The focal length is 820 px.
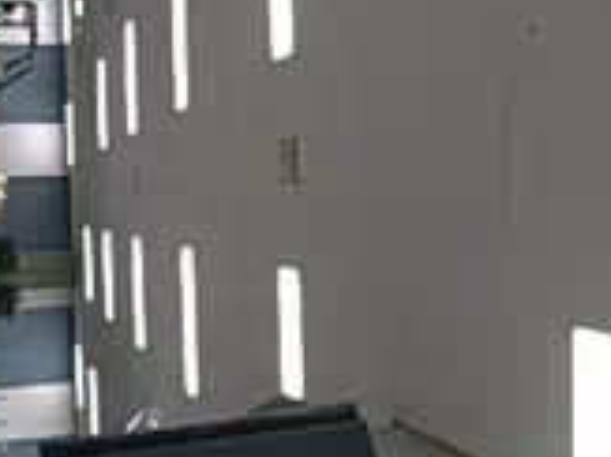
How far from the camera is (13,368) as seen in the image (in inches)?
531.99

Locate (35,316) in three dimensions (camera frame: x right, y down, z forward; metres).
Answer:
(-4.697, 1.531, 13.714)

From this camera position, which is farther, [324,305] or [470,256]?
[324,305]

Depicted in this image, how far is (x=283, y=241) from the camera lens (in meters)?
4.654

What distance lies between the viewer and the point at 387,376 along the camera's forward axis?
3.509 metres

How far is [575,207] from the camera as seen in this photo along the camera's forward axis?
2.388 m

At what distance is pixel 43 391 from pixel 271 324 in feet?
32.797

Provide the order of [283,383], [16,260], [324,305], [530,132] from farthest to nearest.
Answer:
[16,260], [283,383], [324,305], [530,132]

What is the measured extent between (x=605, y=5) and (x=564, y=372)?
1.035 meters

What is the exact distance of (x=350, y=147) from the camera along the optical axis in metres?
3.776

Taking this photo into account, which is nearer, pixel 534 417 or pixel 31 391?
pixel 534 417

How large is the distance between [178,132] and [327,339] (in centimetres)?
339.6

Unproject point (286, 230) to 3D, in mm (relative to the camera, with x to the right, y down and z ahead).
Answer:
(-120, 10, 4605)

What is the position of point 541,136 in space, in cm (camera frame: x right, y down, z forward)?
(69.3, -27.5, 251.4)

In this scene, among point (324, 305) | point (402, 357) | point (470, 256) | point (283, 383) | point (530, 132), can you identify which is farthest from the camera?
point (283, 383)

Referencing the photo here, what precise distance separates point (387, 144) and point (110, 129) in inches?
293.28

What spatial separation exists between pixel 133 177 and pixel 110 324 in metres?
2.738

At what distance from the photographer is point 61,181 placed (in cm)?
1374.8

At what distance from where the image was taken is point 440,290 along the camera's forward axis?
3.088m

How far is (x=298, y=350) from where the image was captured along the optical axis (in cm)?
448.2

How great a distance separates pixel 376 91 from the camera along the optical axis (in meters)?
3.509

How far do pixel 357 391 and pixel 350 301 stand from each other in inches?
16.21

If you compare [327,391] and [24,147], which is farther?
[24,147]
